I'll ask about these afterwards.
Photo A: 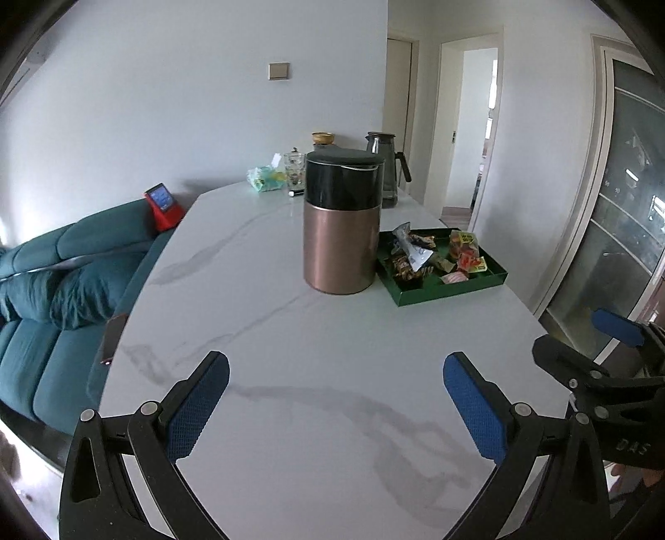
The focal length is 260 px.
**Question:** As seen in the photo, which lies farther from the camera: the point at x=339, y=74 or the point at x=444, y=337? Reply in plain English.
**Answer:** The point at x=339, y=74, I'd say.

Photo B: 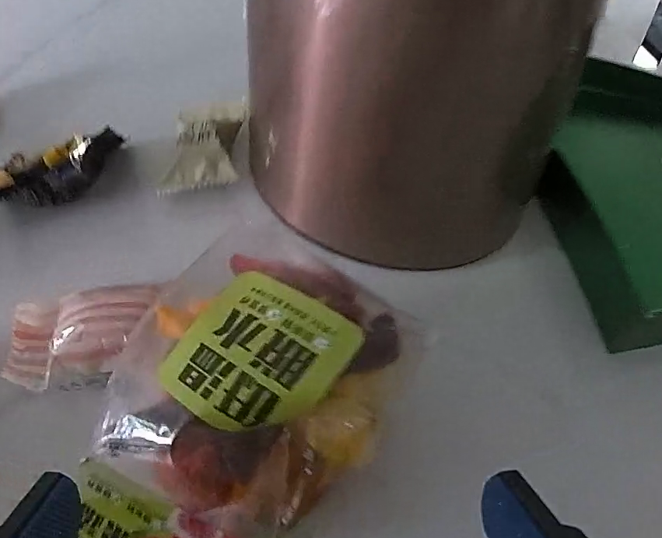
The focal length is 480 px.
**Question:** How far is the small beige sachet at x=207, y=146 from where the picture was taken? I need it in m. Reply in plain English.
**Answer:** 0.221 meters or so.

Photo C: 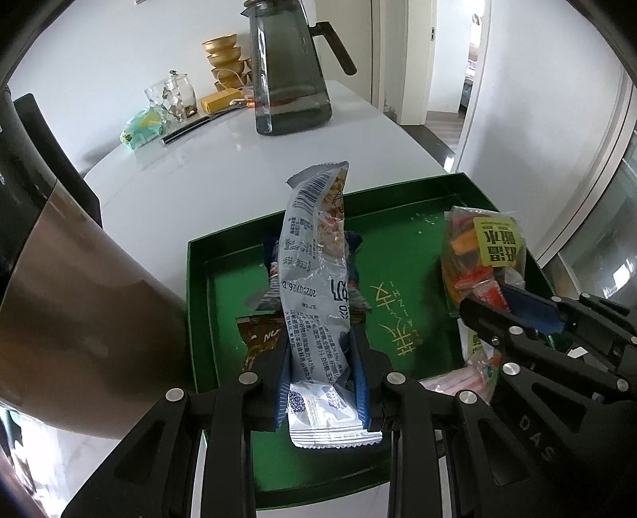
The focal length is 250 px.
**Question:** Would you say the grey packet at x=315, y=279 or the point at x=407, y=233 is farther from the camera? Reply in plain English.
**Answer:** The point at x=407, y=233, I'd say.

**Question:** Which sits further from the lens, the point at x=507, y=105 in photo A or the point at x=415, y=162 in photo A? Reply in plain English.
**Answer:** the point at x=415, y=162 in photo A

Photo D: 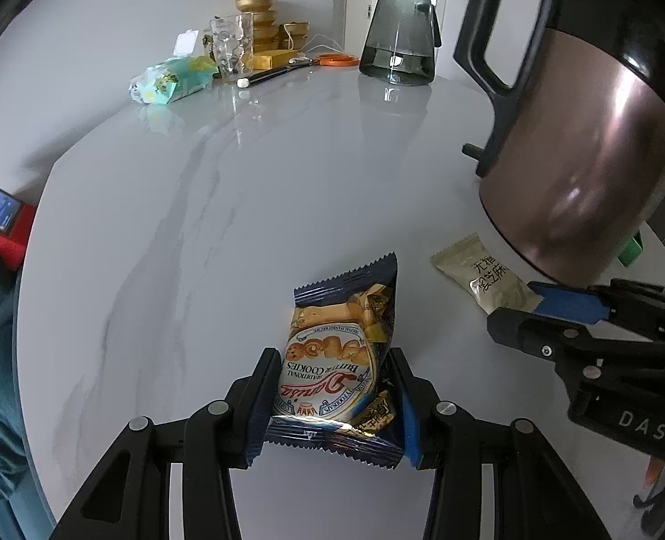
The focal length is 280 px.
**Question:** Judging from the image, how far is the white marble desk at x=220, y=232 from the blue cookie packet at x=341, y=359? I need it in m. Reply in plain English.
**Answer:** I get 0.126 meters.

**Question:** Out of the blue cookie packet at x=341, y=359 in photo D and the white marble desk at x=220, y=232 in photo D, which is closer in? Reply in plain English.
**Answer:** I'd say the blue cookie packet.

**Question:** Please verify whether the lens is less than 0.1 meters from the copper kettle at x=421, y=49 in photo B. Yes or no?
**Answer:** no

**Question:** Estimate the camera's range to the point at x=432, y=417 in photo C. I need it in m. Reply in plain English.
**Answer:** About 0.063 meters from the camera.

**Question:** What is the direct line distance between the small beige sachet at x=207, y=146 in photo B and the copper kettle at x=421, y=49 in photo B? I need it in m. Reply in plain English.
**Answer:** ~0.123 meters

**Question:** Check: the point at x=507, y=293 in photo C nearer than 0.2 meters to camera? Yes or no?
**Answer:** yes

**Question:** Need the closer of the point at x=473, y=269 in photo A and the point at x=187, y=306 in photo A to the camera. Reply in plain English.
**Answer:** The point at x=187, y=306 in photo A is the nearer one.

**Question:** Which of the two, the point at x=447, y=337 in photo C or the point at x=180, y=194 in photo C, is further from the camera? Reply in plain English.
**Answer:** the point at x=180, y=194 in photo C

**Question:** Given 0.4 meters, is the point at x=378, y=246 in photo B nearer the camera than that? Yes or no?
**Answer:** yes

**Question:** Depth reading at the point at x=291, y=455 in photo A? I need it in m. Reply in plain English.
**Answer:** It's 0.247 meters away.

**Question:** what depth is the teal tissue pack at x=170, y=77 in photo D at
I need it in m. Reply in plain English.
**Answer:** Roughly 0.319 meters from the viewpoint.

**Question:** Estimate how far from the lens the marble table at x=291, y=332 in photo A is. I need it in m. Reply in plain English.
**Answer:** Its depth is about 0.401 meters.

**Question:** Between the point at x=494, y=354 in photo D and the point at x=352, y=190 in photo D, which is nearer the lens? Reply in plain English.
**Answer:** The point at x=494, y=354 in photo D is nearer.

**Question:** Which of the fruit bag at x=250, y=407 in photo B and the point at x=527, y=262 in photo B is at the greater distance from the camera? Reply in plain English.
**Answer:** the point at x=527, y=262 in photo B

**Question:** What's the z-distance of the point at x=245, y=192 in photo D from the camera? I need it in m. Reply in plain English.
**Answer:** Close to 0.201 meters.

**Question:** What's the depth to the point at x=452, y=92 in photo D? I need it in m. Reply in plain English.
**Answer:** Depth: 0.430 meters.

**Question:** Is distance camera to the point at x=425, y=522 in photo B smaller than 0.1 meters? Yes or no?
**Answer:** no

